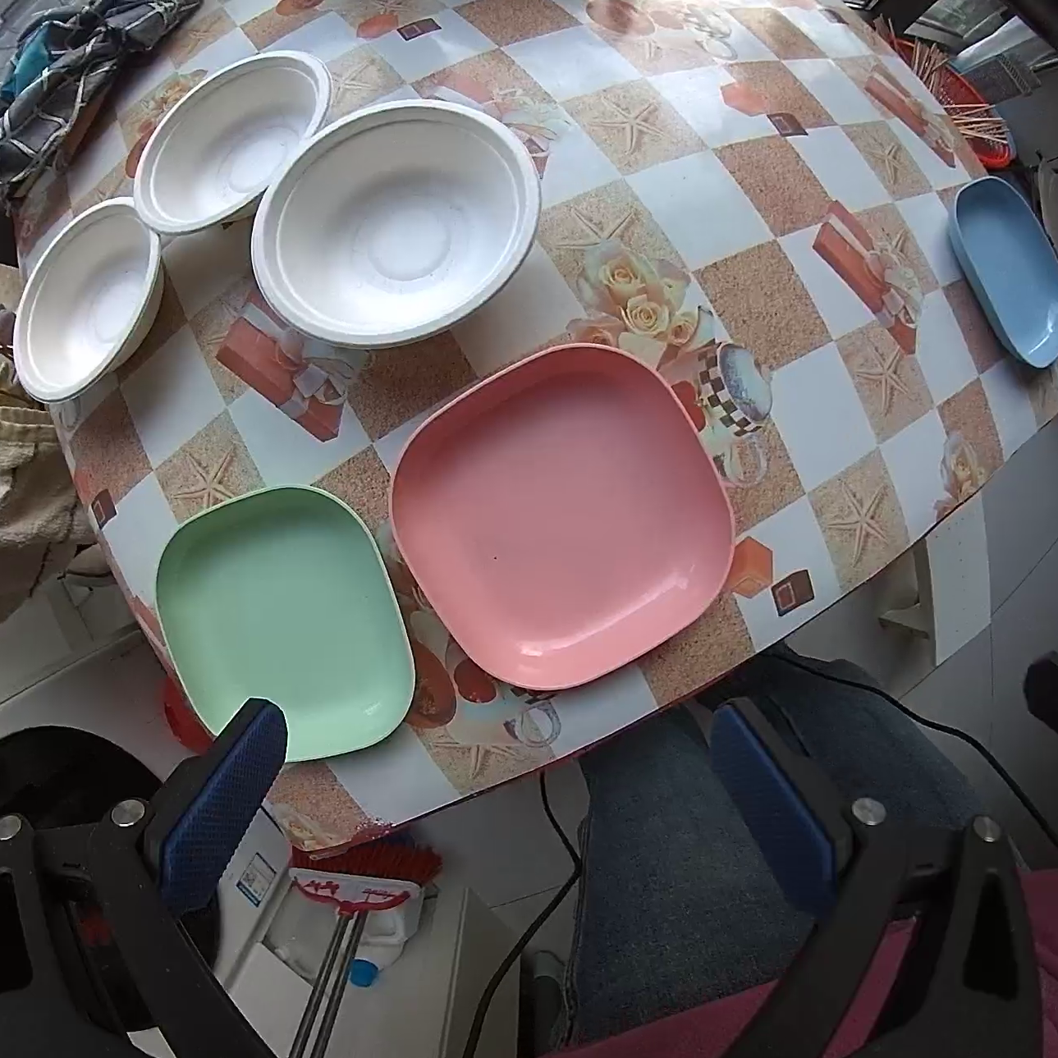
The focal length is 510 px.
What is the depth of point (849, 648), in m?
0.779
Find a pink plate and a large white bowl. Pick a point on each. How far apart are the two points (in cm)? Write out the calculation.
Pink plate: at (561, 513), depth ≈ 24.7 cm
Large white bowl: at (406, 212), depth ≈ 22.5 cm
Gap in the image plane ≈ 18.5 cm
Depth gap = 24.7 − 22.5 = 2.2 cm
Distance = √(gap in the image plane² + depth gap²) = √(18.5² + 2.2²) = 18.6 cm
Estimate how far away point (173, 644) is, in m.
0.256
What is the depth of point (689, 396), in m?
0.232
